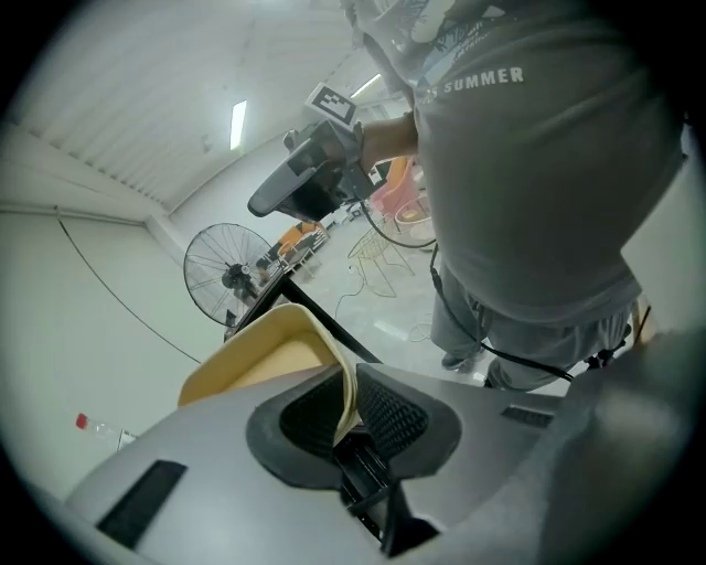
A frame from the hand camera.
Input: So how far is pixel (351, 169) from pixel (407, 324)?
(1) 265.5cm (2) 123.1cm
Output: 2
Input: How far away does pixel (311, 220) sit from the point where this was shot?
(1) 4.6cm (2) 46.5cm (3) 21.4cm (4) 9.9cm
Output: 3
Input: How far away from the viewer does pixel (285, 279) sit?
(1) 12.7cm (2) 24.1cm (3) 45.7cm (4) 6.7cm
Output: 3
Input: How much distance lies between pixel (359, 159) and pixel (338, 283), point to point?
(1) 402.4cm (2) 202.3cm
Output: 2
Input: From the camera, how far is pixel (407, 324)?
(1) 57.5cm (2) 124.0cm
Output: 2
